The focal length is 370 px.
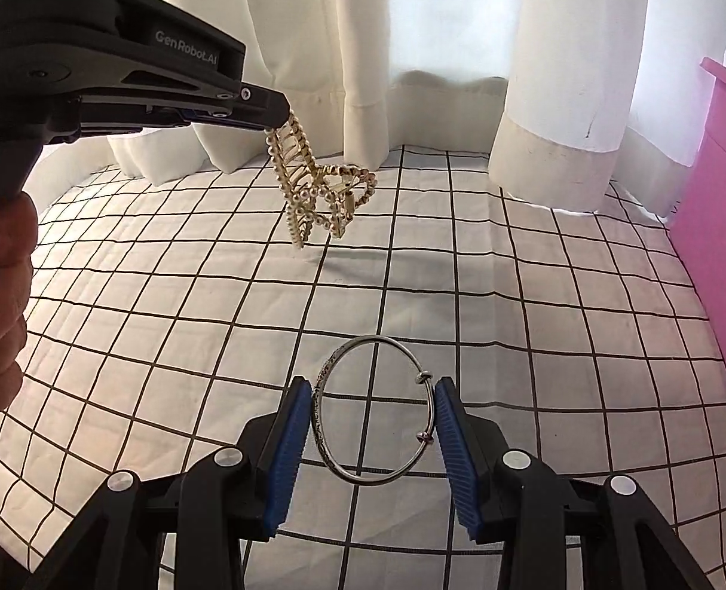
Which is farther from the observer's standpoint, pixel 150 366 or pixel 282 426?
pixel 150 366

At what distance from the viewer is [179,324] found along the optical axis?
0.23m

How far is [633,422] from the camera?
169 mm

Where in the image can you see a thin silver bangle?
[376,411]

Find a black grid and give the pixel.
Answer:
[489, 286]

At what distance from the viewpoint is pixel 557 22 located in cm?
17.9

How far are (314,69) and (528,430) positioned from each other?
33.5 cm

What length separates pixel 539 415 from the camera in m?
0.18

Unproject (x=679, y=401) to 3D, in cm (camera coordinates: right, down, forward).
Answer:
(21.4, 7.1, 17.1)

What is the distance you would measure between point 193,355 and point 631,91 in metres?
0.38

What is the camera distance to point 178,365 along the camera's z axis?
0.696ft

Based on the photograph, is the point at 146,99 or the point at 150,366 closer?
the point at 146,99

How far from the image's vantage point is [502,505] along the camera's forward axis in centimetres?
6.4

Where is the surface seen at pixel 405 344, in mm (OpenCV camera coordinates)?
(25, 29, 215)

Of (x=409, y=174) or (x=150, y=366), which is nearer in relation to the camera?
(x=150, y=366)

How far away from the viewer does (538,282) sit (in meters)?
0.24

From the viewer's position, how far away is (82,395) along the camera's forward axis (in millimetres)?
196

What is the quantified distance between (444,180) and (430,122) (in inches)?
3.11

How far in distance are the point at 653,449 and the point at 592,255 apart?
16.6 cm
